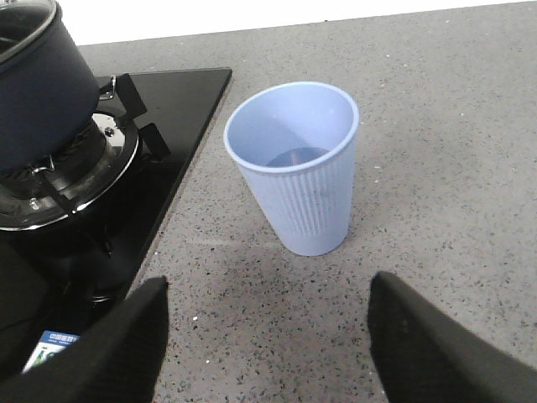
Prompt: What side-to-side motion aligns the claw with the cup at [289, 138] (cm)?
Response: 1.5 cm to the right.

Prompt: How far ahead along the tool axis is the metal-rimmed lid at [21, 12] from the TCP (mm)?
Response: 314 mm.

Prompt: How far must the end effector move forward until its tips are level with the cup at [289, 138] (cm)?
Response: 18.7 cm.

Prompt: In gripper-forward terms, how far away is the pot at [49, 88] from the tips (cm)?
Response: 24.1 cm.

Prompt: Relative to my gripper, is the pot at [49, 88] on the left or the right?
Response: Left.

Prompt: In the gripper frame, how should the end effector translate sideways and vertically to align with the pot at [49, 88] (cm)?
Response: 17.4 cm to the left; 3.3 cm up.

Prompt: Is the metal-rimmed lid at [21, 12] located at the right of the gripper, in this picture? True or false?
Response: False.

